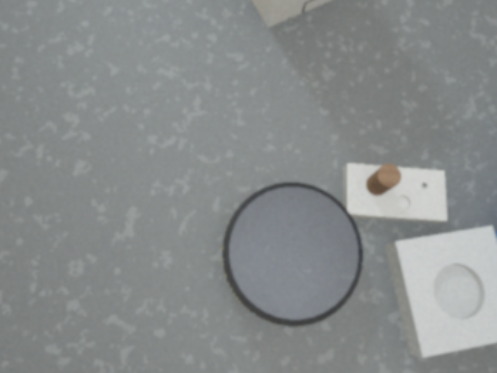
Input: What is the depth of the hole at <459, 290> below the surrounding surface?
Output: 0.7 cm
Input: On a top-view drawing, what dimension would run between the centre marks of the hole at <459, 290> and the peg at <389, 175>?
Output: 8.3 cm
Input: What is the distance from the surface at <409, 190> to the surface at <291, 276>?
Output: 10.6 cm
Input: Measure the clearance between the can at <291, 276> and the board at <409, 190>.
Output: 0.4 cm
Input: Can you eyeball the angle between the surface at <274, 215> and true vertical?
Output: 90°
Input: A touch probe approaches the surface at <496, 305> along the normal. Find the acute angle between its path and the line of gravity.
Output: 0°
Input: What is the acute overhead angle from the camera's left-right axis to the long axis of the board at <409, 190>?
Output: 4°
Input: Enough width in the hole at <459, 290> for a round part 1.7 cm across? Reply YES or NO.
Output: YES
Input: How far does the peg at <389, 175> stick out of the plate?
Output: 2.6 cm
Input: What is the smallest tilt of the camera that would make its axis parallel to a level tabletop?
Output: 77°
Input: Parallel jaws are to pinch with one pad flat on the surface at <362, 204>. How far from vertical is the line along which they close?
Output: 0°
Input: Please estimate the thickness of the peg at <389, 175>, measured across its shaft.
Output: 1.5 cm
